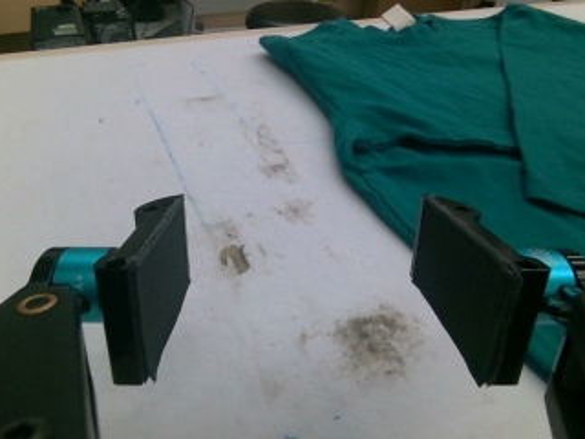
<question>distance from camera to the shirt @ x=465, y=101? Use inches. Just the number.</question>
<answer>11.4</answer>
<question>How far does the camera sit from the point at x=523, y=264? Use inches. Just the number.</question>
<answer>3.0</answer>
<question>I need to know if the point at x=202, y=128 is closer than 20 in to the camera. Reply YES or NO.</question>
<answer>YES</answer>
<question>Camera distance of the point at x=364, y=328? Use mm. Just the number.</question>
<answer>150</answer>
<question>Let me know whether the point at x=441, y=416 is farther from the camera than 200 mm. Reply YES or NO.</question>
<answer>NO</answer>
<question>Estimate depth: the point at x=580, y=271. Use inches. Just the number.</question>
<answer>3.2</answer>
